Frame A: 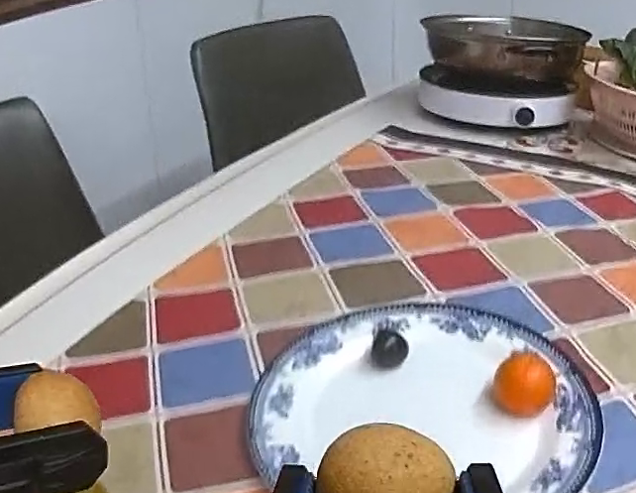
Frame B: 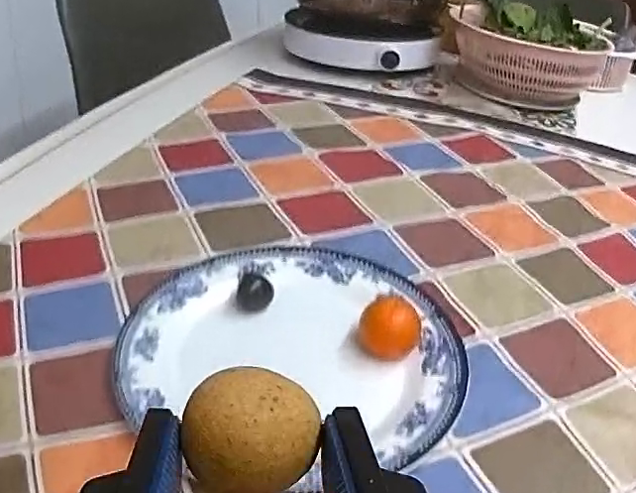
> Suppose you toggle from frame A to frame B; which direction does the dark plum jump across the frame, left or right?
left
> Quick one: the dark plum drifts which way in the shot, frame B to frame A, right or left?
right
